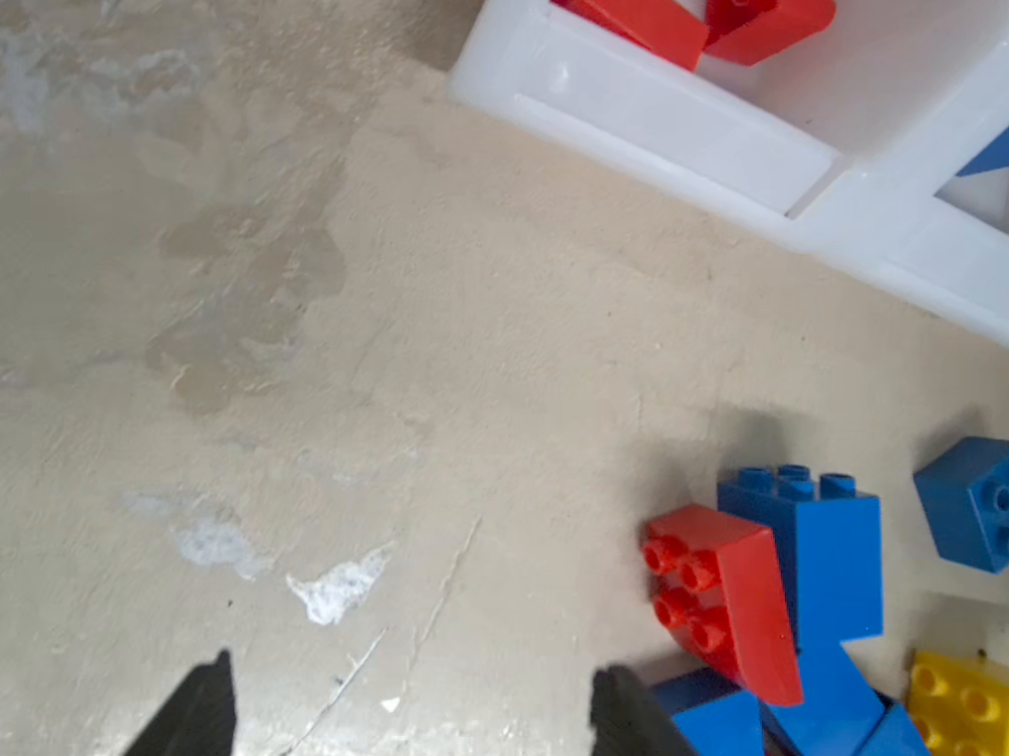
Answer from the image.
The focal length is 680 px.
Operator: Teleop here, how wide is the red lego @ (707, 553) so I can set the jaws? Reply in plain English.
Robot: Around 3.5 centimeters, I'd say.
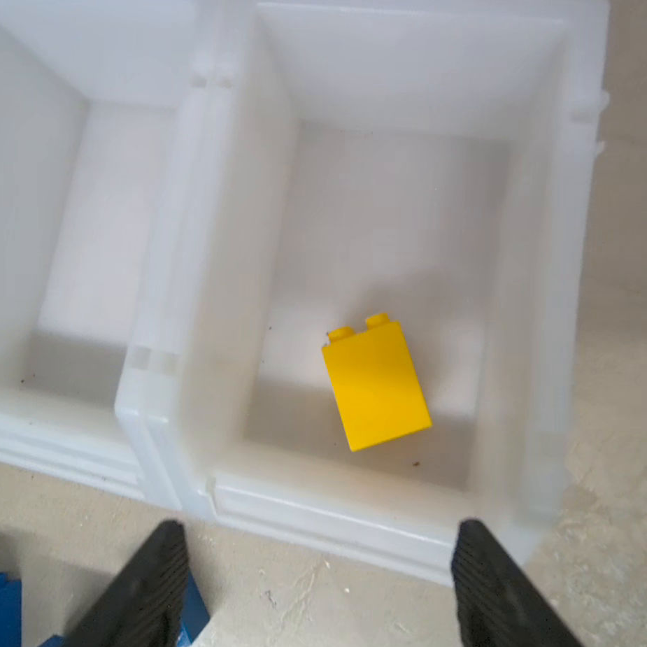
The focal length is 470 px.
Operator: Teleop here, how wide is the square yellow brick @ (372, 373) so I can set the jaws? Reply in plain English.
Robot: Around 3.2 centimeters, I'd say.
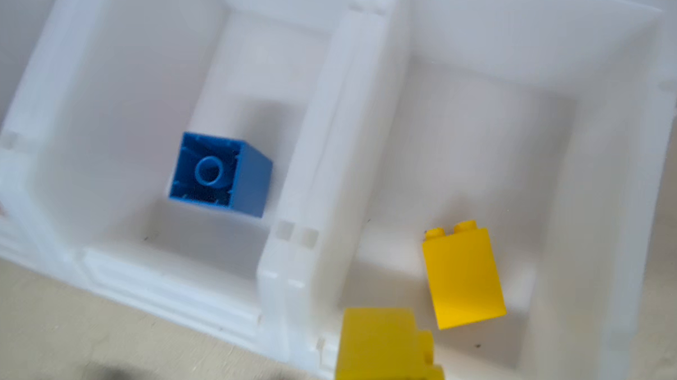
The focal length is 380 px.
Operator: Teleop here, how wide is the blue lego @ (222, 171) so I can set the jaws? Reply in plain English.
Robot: Around 3.2 centimeters, I'd say.
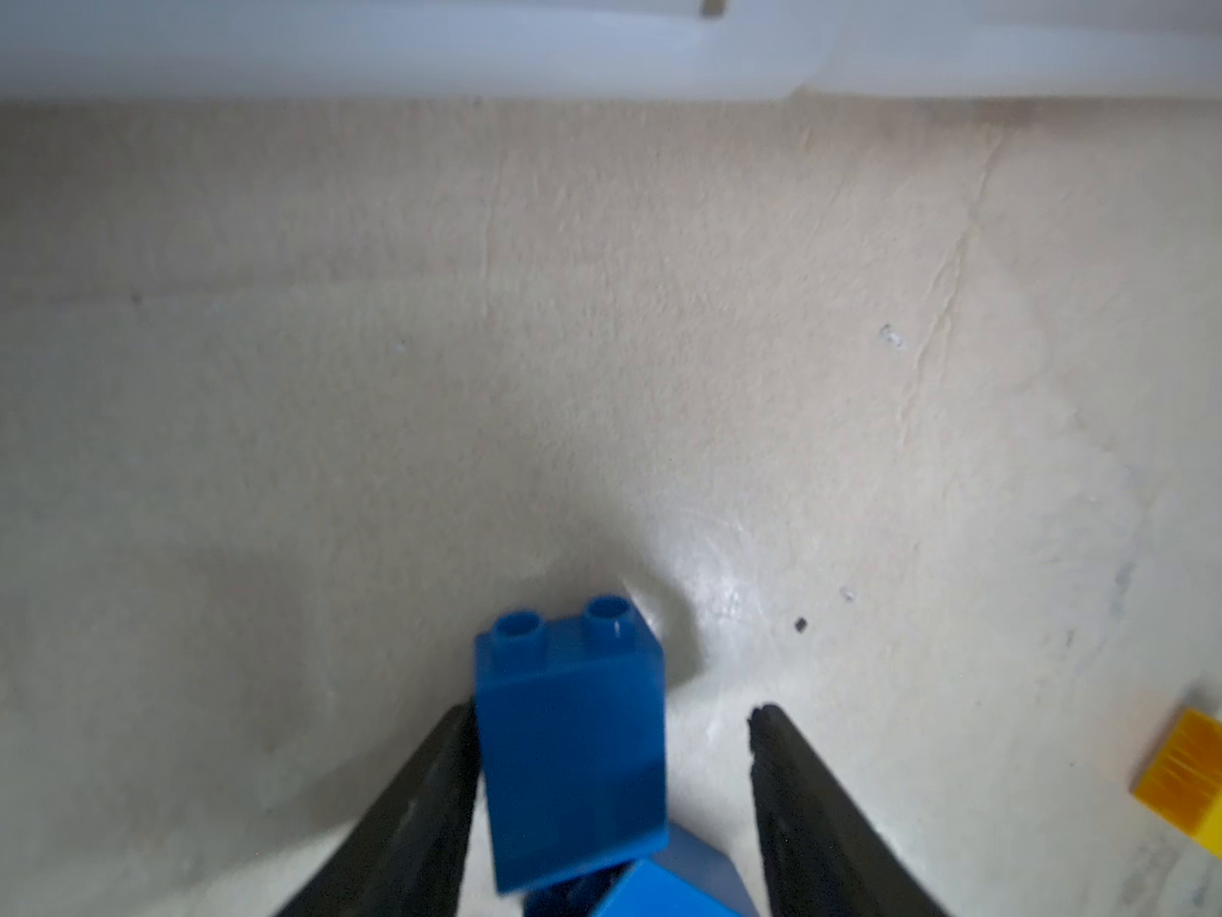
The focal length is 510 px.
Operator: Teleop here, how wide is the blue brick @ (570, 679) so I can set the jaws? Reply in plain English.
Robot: Around 2.9 centimeters, I'd say.
